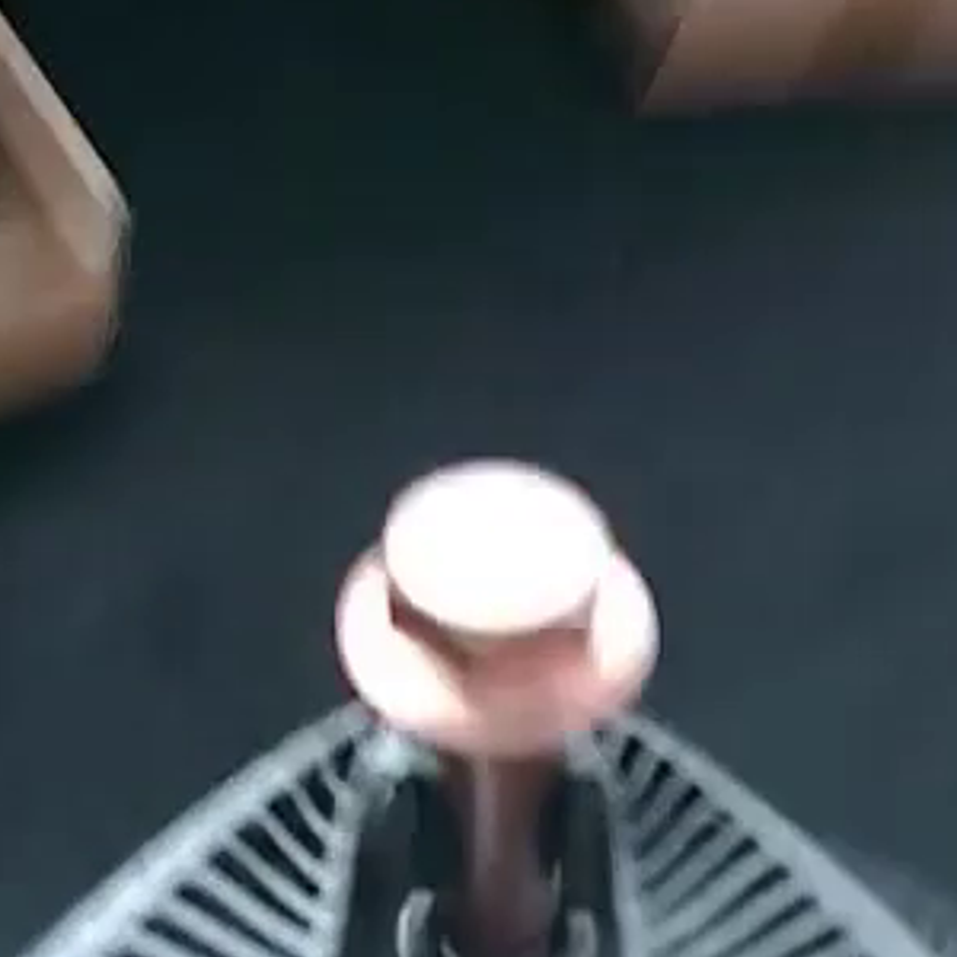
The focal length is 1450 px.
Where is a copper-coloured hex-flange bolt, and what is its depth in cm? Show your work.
Position in the image: (496, 620)
Edges: (417, 739), (655, 648)
Apparent size = sqrt((655 - 417)^2 + (739 - 648)^2) = 255 px
True size: about 1.9 cm
Depth = focal length * true size / apparent size = 1450 * 1.9 / 255 = 10.8 cm
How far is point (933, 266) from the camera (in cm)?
42.1
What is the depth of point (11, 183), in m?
0.314
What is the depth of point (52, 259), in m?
0.308
